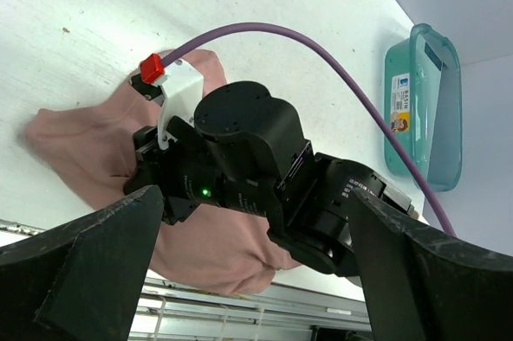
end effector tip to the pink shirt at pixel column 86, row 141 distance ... 302 mm
